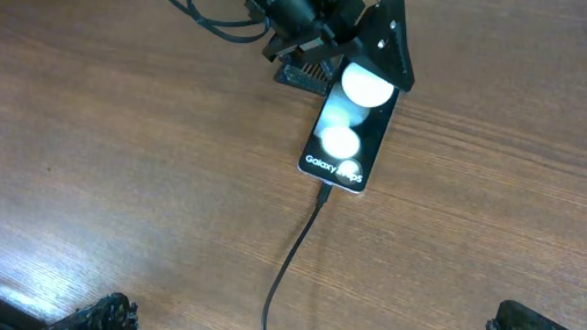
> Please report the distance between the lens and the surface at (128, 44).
~53.4 cm
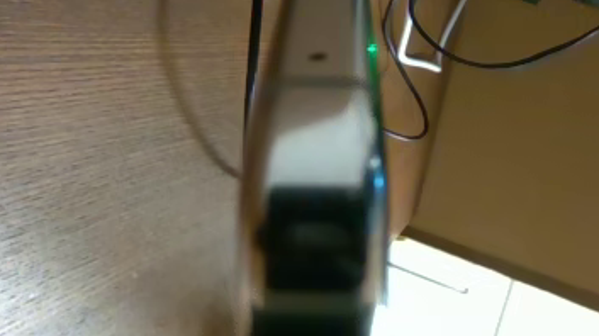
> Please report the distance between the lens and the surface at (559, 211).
~83.1 cm
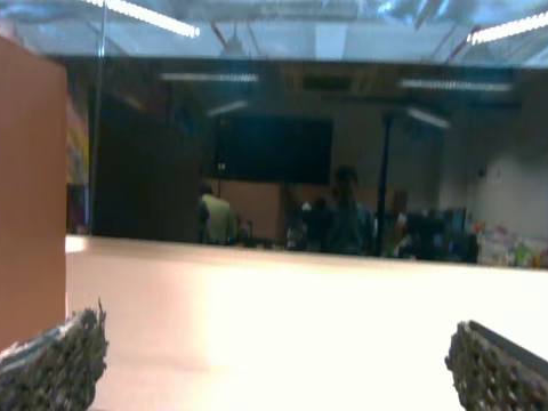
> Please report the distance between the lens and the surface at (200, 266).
~80.6 cm
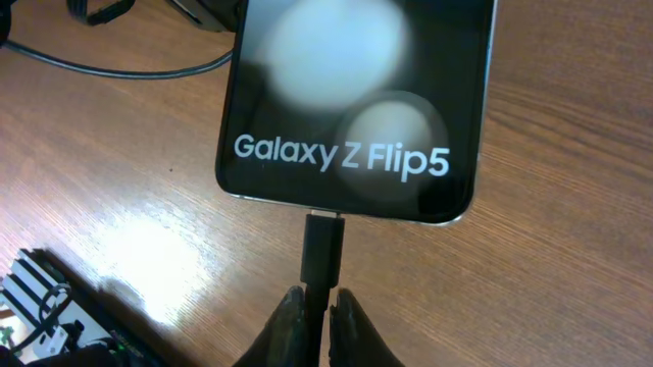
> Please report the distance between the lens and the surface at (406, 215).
~8.2 cm
